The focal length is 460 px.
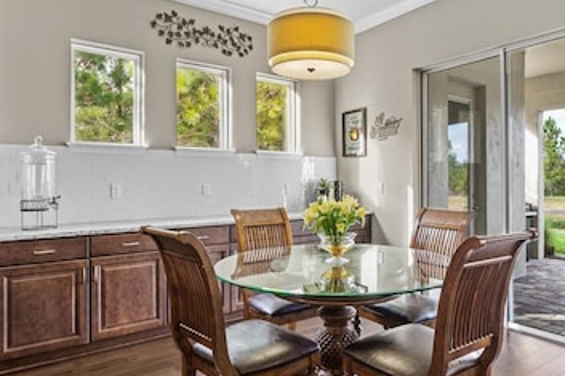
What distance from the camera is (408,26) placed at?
4.27m

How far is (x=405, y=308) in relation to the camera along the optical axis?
2569mm

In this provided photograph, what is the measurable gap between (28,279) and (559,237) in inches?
145

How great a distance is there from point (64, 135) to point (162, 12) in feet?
4.43

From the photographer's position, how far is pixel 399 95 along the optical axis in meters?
4.40

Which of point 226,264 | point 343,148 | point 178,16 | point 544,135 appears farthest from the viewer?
point 343,148

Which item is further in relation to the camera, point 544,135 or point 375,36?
point 375,36

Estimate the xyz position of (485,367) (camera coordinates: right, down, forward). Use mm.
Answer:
(836, 732, 1840)

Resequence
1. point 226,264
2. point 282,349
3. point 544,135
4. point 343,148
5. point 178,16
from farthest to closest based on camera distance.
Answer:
point 343,148
point 178,16
point 544,135
point 226,264
point 282,349

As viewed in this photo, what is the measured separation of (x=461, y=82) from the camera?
156 inches

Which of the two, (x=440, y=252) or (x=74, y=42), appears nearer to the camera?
(x=440, y=252)

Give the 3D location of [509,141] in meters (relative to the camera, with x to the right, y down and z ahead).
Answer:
(1.79, -0.36, 3.50)

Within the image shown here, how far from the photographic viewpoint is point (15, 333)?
2976mm

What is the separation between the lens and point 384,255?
2673mm

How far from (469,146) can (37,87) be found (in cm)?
346

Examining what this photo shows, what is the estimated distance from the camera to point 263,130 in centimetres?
479

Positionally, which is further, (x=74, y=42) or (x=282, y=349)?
(x=74, y=42)

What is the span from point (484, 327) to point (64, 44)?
3534mm

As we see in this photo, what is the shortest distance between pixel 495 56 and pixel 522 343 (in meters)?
2.19

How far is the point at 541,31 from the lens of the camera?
10.3ft

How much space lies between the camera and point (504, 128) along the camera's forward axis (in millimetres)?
3508

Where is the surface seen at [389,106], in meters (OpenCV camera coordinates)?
(1.07, -0.81, 4.51)

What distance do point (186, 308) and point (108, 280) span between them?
5.08 ft
